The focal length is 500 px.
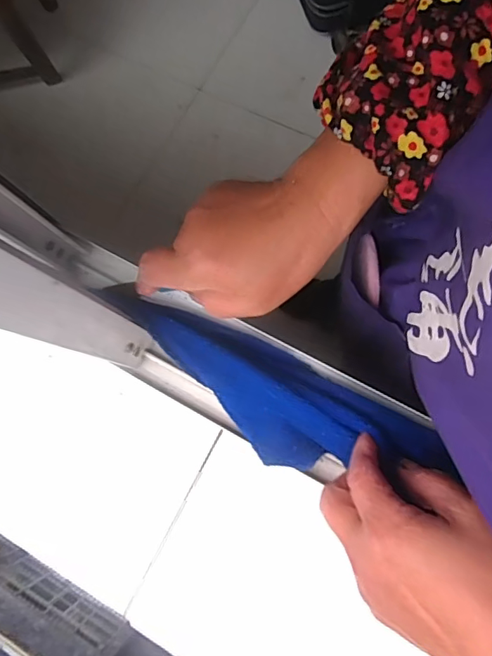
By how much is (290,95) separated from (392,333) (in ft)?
3.521

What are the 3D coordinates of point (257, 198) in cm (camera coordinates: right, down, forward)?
(0.7, -7.2, 26.7)

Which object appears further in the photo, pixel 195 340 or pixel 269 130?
pixel 269 130

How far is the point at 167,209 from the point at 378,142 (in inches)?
40.54

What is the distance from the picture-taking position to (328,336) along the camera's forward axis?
538 mm

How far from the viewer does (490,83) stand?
222 millimetres

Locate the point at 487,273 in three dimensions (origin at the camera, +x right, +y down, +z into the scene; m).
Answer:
(0.092, -0.021, 0.184)

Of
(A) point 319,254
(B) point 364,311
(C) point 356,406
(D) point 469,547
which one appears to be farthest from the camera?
(B) point 364,311

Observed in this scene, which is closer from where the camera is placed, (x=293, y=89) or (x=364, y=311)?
(x=364, y=311)

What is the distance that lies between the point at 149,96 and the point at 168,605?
1227 mm

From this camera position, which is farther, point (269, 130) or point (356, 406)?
point (269, 130)

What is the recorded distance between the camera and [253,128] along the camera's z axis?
1.259m

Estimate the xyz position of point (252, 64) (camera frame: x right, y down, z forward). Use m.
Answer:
(0.020, -0.711, 1.268)

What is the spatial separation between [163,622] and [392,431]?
0.651ft

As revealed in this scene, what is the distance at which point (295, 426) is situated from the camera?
335 mm

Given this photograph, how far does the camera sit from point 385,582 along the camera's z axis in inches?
9.62

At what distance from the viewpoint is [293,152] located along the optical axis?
4.101 feet

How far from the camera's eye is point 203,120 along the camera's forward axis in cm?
125.2

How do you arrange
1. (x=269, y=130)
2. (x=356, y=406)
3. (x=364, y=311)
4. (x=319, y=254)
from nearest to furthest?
(x=319, y=254), (x=356, y=406), (x=364, y=311), (x=269, y=130)

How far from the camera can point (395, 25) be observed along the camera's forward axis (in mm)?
244

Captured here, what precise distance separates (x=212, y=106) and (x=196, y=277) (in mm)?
1150

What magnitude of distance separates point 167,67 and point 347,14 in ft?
1.589

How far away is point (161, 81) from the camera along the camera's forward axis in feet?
4.143
